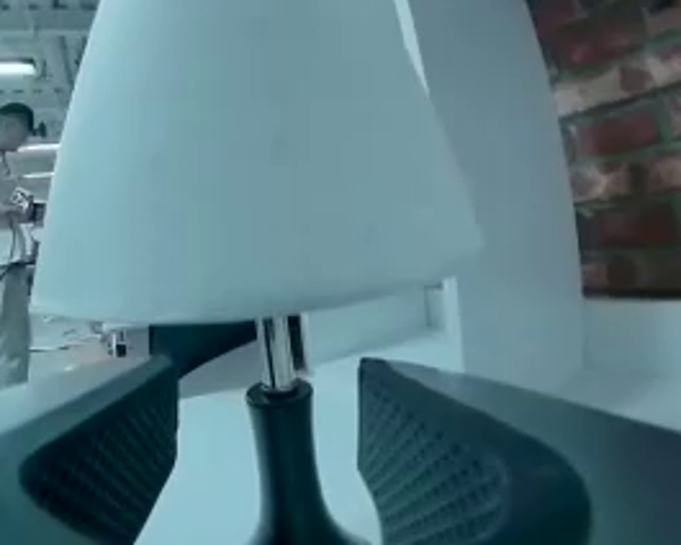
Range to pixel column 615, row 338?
around 42.5 centimetres
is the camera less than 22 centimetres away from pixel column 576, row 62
no
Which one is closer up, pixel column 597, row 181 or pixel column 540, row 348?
pixel column 540, row 348
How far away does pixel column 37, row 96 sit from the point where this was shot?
around 275.1 centimetres
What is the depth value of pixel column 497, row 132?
around 34.7 centimetres
